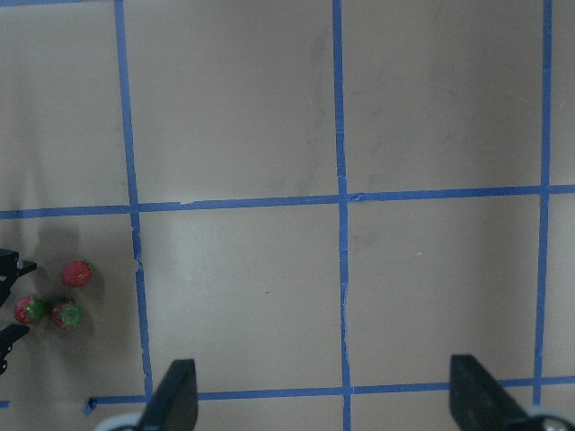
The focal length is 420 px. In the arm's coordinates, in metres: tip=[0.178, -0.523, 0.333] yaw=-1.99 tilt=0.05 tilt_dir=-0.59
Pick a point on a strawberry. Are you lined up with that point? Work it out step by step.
Strawberry: at (76, 271)
Where the gripper would land: (299, 251)
Offset right in the image ≈ -0.250 m
Offset up in the image ≈ -0.014 m
Image right, in the arm's axes = (cos(yaw), sin(yaw)) = (cos(-1.99), sin(-1.99)) = (-0.407, -0.913)
Image up, in the arm's axes = (-sin(yaw), cos(yaw)) = (0.913, -0.407)
Move = offset right × image right + offset up × image up = -0.250 × (-0.407, -0.913) + (-0.014) × (0.913, -0.407) = (0.089, 0.234) m
Target = tip + move = (0.178, -0.523) + (0.089, 0.234) = (0.267, -0.289) m
Distance to move = √(0.089² + 0.234²) = 0.250 m
Lined up (within 0.02 m)? 0.250 ≥ 0.02, so no
